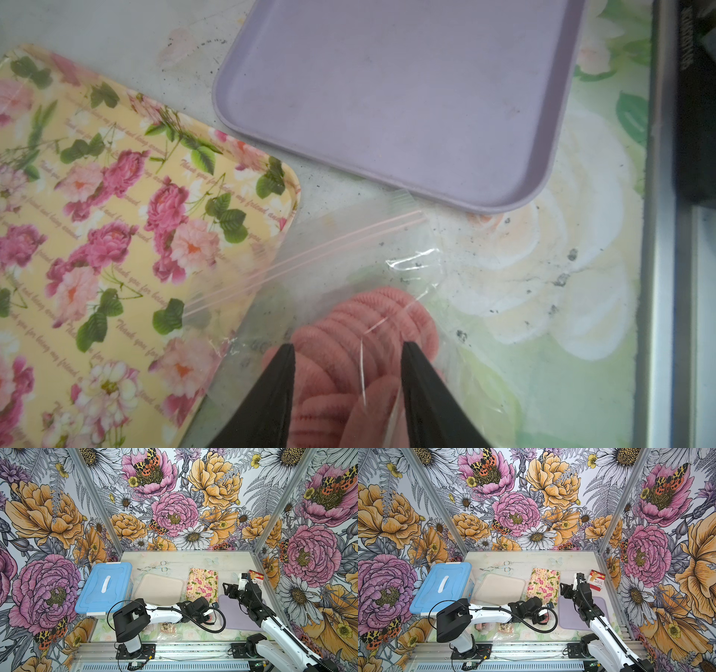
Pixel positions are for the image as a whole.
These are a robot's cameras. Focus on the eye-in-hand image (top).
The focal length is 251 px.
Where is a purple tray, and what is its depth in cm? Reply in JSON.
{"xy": [387, 97], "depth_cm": 17.3}
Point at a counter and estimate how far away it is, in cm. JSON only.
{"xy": [561, 251], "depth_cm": 13.8}
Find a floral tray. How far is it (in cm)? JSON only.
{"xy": [115, 194], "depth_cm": 17.9}
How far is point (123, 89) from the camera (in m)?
0.188
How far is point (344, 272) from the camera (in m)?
0.151
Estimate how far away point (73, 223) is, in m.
0.177
